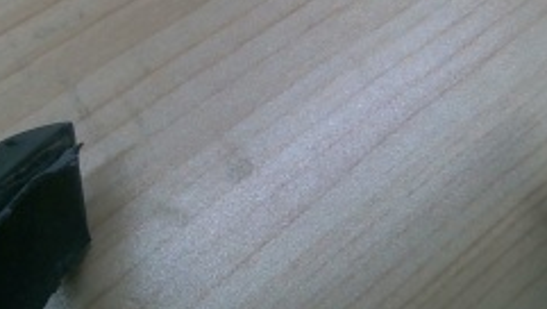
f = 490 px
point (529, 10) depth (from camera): 4.6 in
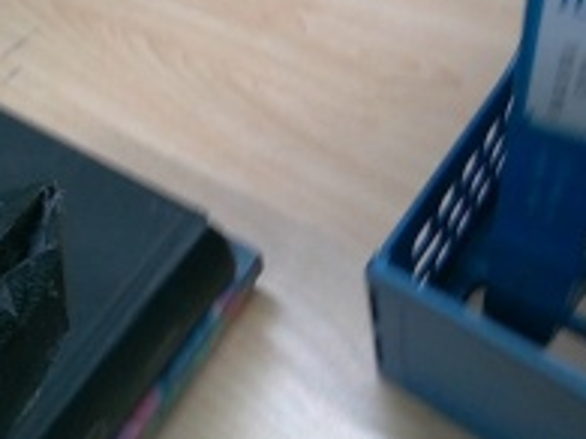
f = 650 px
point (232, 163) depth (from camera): 13.2 in
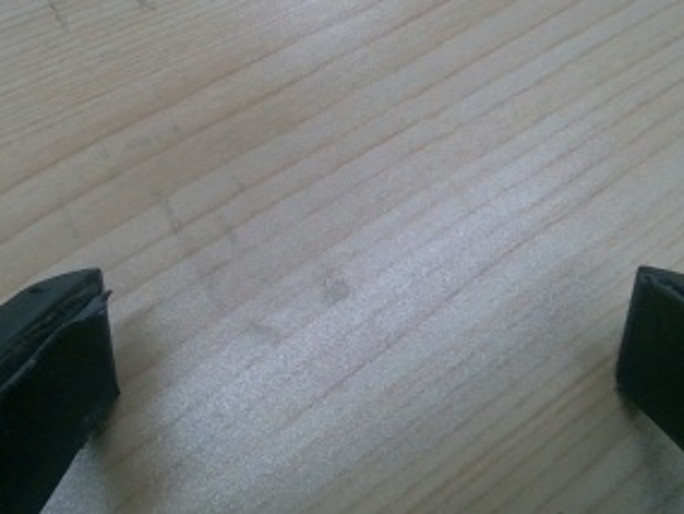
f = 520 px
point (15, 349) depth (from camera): 2.4 in
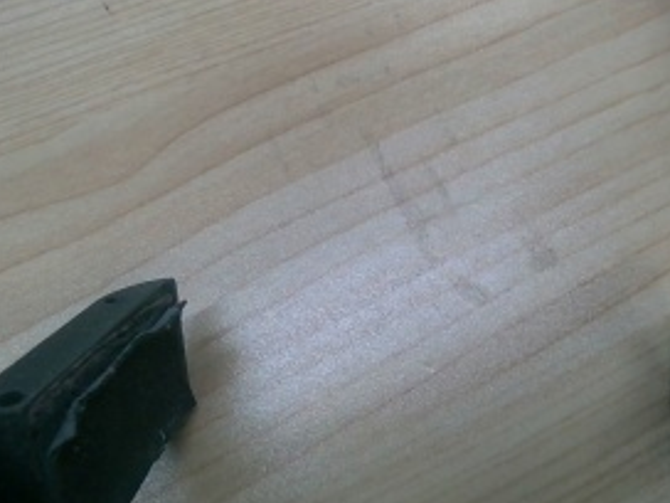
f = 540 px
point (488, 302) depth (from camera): 4.0 in
